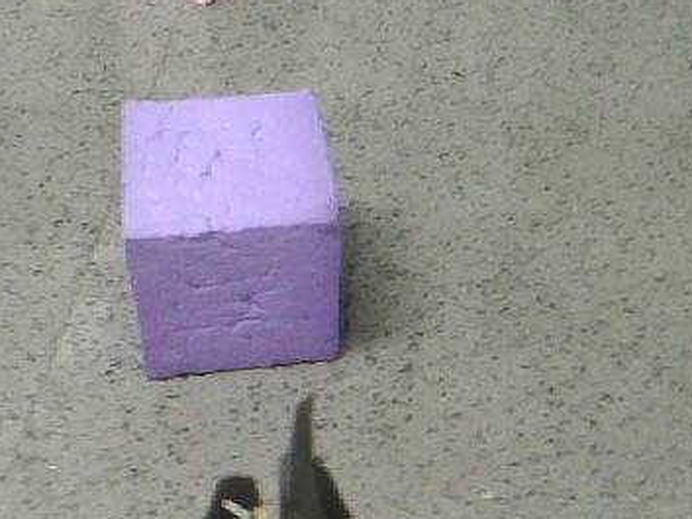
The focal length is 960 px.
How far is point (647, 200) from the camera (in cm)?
33.8
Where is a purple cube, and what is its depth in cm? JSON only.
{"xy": [232, 196], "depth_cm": 26.0}
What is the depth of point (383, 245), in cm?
32.8
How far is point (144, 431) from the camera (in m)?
0.279
